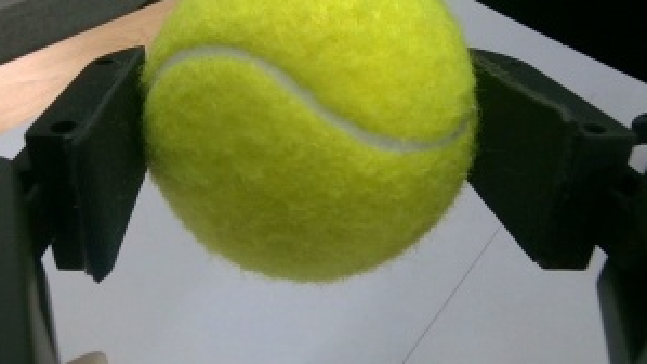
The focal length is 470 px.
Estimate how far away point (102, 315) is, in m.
0.26
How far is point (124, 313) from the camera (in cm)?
25.9
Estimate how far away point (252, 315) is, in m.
0.27
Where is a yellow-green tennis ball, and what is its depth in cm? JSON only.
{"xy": [308, 72], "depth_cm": 7.9}
